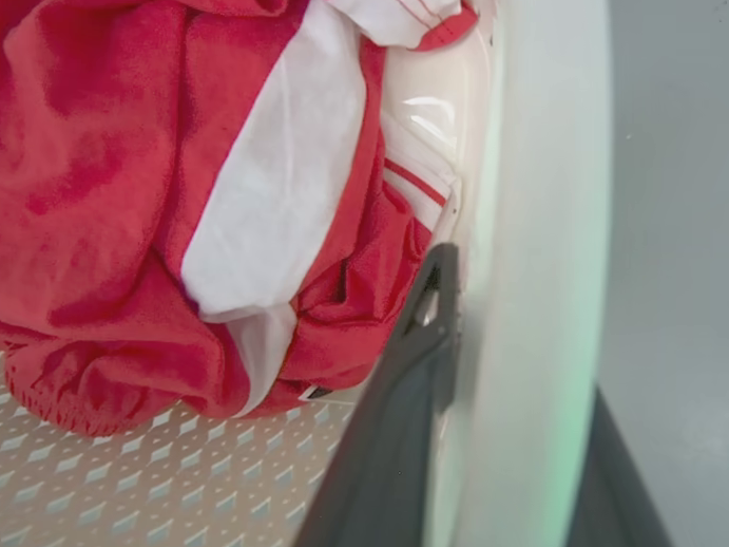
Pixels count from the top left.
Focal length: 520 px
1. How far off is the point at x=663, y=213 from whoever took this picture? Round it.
roughly 9 inches
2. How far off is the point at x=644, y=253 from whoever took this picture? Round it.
roughly 9 inches
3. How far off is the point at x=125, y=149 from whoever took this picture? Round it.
roughly 7 inches
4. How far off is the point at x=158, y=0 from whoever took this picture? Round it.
roughly 7 inches
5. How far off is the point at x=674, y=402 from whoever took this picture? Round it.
roughly 10 inches
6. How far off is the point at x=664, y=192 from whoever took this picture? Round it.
roughly 9 inches
